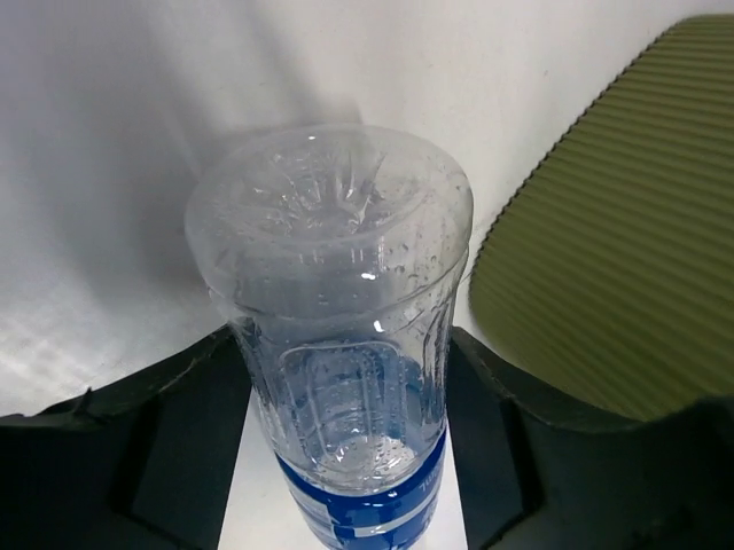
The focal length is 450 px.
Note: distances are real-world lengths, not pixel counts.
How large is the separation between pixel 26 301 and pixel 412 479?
0.390 ft

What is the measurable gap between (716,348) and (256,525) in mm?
208

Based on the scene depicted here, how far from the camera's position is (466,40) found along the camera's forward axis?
5.90 inches

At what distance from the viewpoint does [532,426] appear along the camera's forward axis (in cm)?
6.4

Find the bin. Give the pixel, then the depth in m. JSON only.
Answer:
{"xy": [608, 264], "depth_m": 0.163}

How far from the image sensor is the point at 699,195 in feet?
0.494

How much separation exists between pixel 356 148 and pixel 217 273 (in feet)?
0.193

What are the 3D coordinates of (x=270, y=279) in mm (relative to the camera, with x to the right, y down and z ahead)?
(-30, 0, 140)

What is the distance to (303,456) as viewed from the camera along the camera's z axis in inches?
5.02

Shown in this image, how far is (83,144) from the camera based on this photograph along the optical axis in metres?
0.108

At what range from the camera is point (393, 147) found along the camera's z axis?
152mm

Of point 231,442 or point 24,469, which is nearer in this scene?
point 24,469

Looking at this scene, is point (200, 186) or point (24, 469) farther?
point (200, 186)

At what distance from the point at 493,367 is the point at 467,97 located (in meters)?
0.105

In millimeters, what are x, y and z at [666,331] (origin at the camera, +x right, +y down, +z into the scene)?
(97, 17, 144)

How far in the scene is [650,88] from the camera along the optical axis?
0.182 m

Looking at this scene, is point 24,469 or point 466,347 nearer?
point 24,469

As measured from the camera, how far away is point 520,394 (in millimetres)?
86
